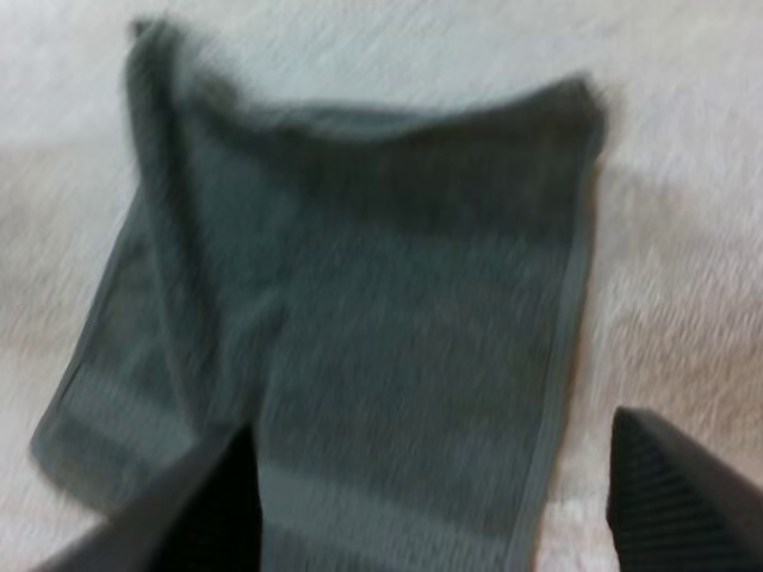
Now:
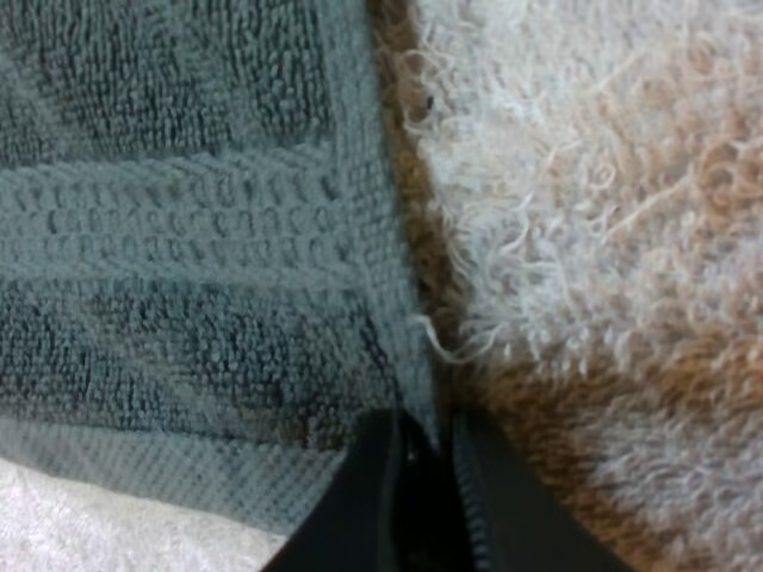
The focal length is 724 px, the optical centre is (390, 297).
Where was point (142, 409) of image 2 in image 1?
out of view
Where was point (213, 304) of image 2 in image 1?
out of view
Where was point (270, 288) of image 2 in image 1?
out of view
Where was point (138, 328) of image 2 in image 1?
out of view
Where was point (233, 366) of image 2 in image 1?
out of view
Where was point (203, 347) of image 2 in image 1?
out of view
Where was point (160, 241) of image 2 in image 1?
out of view
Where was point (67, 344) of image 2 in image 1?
out of view
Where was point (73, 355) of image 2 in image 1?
out of view
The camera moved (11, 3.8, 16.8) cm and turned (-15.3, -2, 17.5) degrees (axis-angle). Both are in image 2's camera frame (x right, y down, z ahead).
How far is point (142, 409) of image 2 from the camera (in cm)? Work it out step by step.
Same point in image 1: out of view, so can't triangulate
Depth by eye ≈ 15.3 cm
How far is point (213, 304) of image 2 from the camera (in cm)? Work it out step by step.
Same point in image 1: out of view, so can't triangulate
Depth by eye ≈ 13.4 cm
